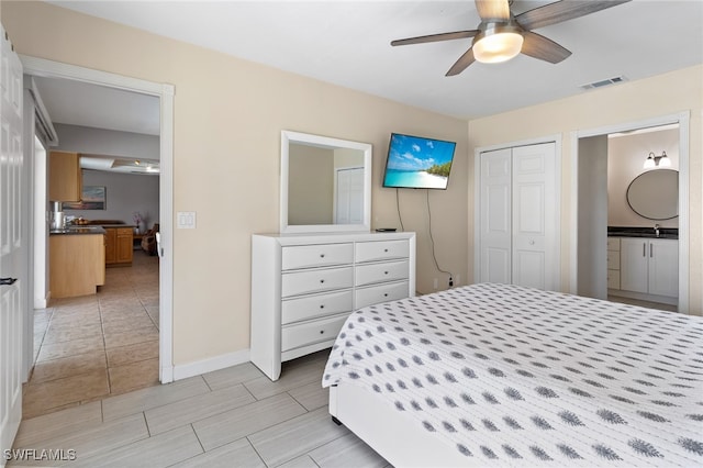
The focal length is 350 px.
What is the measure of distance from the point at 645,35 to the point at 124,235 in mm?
9111

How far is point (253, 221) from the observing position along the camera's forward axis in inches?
116

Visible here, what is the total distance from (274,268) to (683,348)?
225 centimetres

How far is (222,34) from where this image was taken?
2471mm

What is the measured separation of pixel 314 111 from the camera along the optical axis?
3.26 meters

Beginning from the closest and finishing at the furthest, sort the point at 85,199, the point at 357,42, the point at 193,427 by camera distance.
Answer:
the point at 193,427 → the point at 357,42 → the point at 85,199

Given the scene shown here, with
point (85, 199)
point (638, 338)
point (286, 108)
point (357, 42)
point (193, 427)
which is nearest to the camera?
point (638, 338)

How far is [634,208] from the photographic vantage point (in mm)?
5496

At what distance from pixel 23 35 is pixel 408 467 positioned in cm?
319

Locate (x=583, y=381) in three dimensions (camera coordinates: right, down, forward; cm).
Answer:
(77, 49, 116)

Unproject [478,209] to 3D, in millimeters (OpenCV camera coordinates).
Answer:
(1691, -329, 4648)

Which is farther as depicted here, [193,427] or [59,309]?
[59,309]

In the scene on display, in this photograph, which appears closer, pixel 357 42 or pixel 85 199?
pixel 357 42

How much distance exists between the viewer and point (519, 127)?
4.19 metres

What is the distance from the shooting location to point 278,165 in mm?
3053

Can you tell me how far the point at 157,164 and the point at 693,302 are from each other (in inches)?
348

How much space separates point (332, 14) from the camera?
2.20 metres

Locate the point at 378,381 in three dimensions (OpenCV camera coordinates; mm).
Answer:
(128, 703, 1659)

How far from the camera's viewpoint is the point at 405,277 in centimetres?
332

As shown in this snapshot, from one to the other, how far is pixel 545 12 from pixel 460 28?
68 centimetres

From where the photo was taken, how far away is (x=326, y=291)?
2.81m

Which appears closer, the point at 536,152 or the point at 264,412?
the point at 264,412

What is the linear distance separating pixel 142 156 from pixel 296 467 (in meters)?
5.43
